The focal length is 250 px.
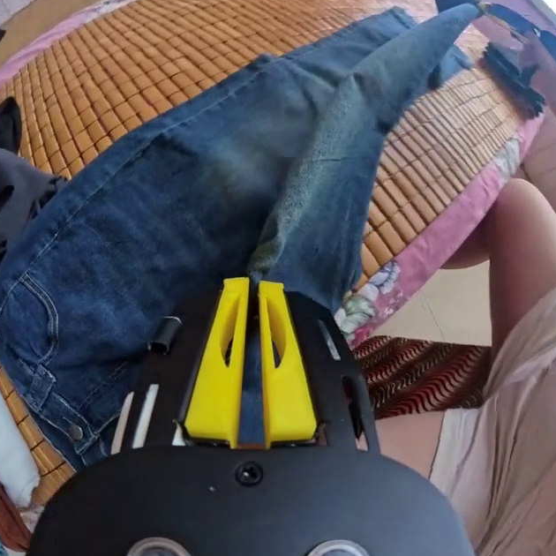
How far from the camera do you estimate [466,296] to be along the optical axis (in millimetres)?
1033

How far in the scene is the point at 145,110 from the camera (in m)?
0.298

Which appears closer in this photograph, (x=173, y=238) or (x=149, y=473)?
(x=149, y=473)

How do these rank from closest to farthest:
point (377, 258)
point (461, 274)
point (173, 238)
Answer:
point (173, 238), point (377, 258), point (461, 274)

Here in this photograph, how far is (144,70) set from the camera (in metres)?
0.309

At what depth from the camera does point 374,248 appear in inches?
12.59

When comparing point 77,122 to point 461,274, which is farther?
point 461,274

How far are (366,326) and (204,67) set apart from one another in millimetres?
496

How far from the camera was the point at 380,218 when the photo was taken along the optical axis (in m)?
0.324

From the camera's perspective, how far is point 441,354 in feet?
1.733

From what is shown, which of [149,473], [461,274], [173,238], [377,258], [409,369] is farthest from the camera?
[461,274]

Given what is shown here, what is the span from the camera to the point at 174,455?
0.047 meters

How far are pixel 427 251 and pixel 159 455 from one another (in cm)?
40.2

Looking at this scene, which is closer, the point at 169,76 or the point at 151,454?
the point at 151,454

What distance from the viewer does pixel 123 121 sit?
291 mm

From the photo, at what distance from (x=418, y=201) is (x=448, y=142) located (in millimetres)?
184

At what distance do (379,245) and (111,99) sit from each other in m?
0.488

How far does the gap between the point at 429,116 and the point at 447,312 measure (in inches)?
35.82

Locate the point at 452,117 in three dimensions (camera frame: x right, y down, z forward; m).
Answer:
(0.375, -0.334, 0.388)

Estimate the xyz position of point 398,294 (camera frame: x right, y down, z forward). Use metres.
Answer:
(0.175, 0.023, 0.339)

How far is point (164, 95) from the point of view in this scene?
30.6cm

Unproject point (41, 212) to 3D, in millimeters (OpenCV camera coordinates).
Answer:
(-311, -88, 226)

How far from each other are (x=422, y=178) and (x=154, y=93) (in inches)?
17.89
